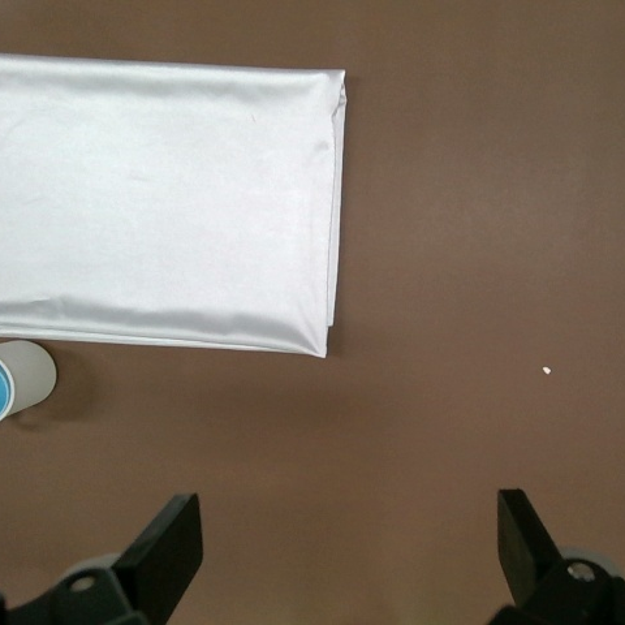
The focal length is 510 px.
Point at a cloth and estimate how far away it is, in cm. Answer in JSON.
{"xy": [154, 202], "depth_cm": 63.1}
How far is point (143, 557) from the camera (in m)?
0.113
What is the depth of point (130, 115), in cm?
61.9
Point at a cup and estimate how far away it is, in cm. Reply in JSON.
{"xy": [9, 376], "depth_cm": 57.4}
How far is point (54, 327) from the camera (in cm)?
64.6
